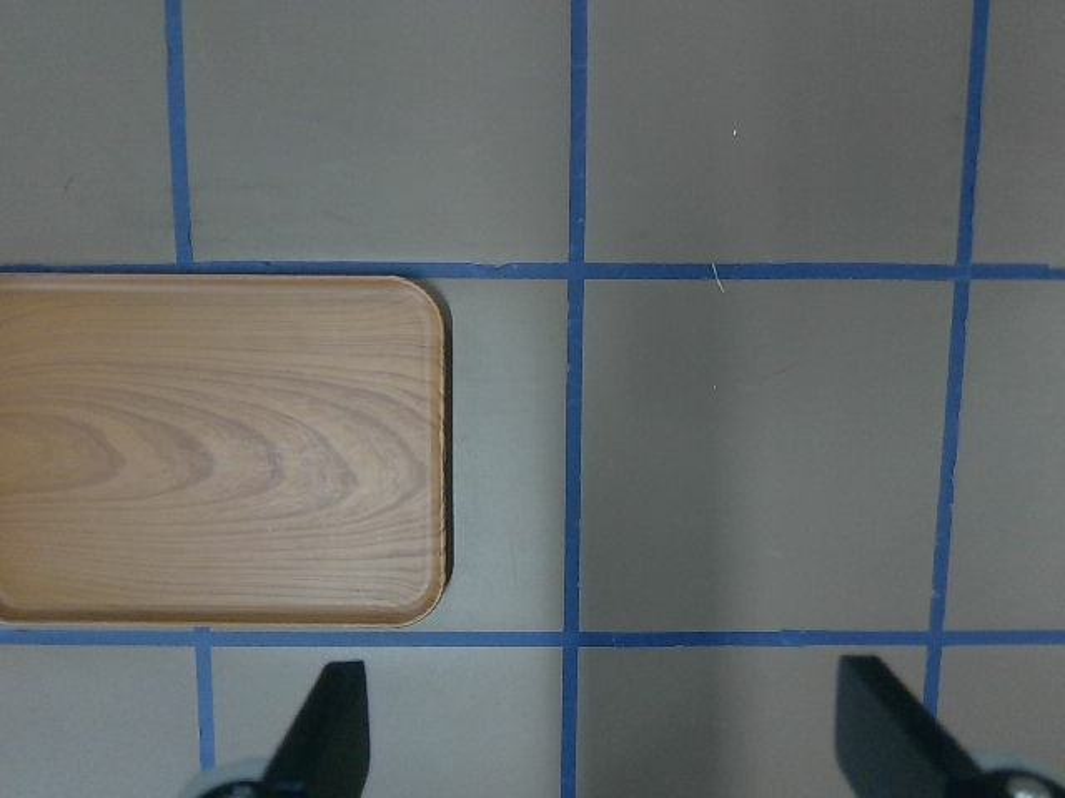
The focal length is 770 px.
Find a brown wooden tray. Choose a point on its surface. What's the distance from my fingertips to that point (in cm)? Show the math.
Where the fingertips would meet: at (596, 678), depth ≈ 16.0 cm
Brown wooden tray: at (215, 451), depth ≈ 49.2 cm
Ahead = object depth - fingertip depth = 49.2 - 16.0 = 33.2 cm
Right of the fingertips ≈ -21.7 cm
Down from the fingertips ≈ -2.6 cm
Straight-line distance = √(ahead² + right² + down²) = √(33.2² + (-21.7)² + (-2.6)²) = 39.7 cm
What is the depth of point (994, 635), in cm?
51.1
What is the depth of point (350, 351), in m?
0.48
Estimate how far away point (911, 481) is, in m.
0.50
